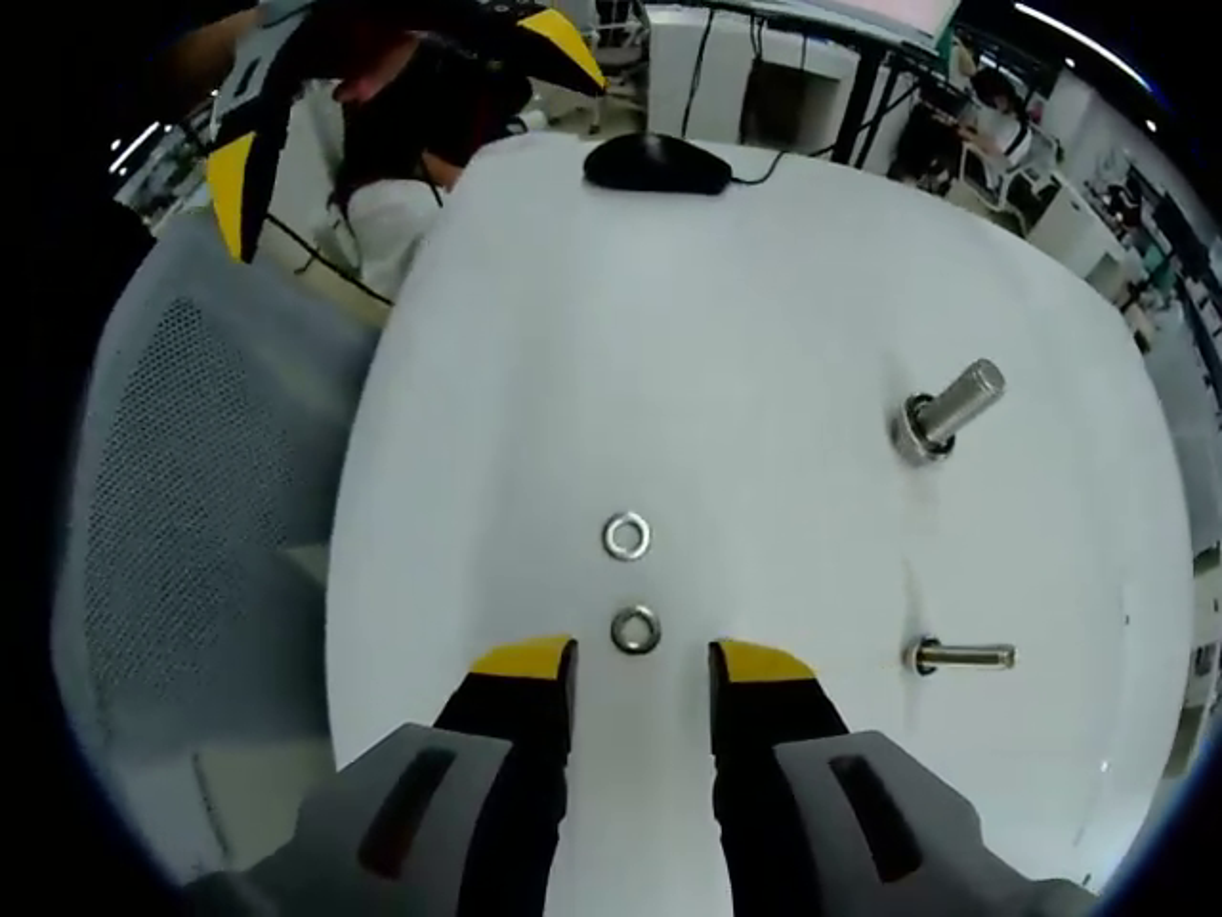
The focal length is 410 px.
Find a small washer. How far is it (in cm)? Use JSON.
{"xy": [638, 616], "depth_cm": 14.7}
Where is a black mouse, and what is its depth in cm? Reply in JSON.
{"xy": [634, 161], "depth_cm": 22.7}
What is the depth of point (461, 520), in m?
0.161
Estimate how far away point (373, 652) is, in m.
0.140
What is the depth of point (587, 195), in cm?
24.3
